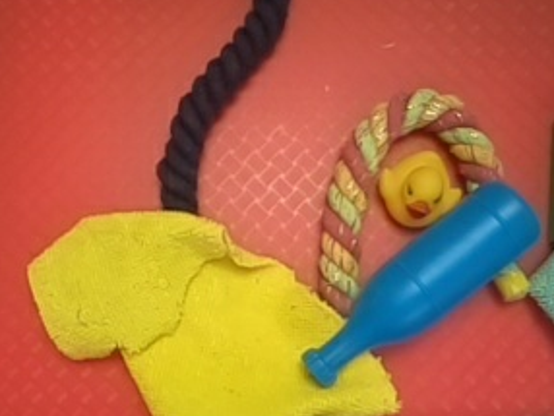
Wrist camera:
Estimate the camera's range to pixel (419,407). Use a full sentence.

Measured from the camera, pixel (419,407) is 0.283 m away.

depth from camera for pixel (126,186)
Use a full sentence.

From the lens, pixel (126,186) is about 0.302 m away.

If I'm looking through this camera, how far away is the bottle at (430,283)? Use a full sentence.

The camera is separated from the bottle at (430,283) by 0.263 m.

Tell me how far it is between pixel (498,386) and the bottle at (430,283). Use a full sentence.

From pixel (498,386) to the bottle at (430,283) it is 0.068 m.

